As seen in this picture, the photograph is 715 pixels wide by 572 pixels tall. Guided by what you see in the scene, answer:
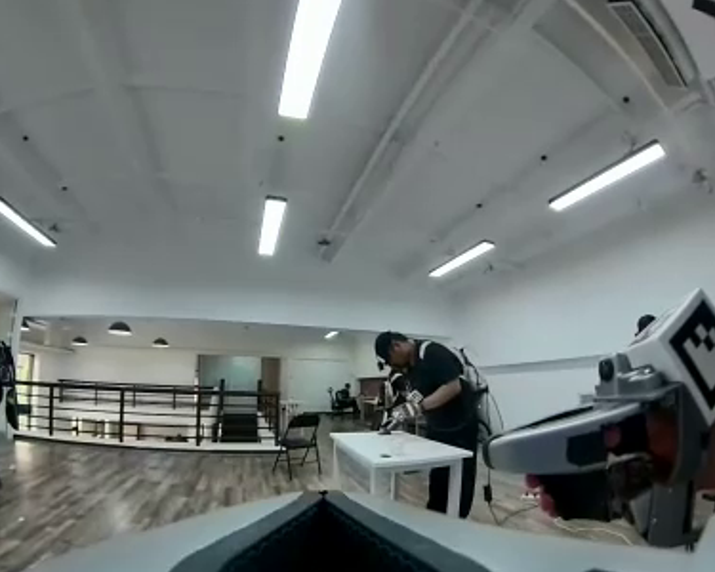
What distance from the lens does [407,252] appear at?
505.8 cm

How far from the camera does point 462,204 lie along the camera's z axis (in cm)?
382.0

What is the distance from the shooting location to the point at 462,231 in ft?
14.321

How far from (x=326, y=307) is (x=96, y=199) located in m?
4.013

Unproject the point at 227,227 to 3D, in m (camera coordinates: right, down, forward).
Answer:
(-1.992, -0.977, 4.329)

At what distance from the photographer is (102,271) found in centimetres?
374.5

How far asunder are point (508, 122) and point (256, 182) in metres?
2.846

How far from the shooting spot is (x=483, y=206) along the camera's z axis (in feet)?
12.472

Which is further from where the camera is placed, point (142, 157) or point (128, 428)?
point (128, 428)

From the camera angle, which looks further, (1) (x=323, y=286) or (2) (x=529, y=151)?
(1) (x=323, y=286)

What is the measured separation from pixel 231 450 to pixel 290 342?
2333 mm

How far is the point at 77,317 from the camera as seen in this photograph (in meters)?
3.424

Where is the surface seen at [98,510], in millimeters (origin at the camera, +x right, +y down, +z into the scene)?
(-2029, 1648, 1258)

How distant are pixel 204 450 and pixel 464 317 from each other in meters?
5.386

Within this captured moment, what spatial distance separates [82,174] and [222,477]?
13.800 ft

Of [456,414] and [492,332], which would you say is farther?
[492,332]

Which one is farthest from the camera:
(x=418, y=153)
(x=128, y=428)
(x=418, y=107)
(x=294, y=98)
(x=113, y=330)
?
(x=113, y=330)

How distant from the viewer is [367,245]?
4922mm

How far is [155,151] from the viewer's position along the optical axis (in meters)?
2.844

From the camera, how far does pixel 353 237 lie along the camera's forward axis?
470.9 cm

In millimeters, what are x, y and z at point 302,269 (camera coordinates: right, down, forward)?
(-956, -300, 5048)

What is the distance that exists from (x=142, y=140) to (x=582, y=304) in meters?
5.948

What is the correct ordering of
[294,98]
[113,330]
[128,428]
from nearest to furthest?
[294,98]
[128,428]
[113,330]
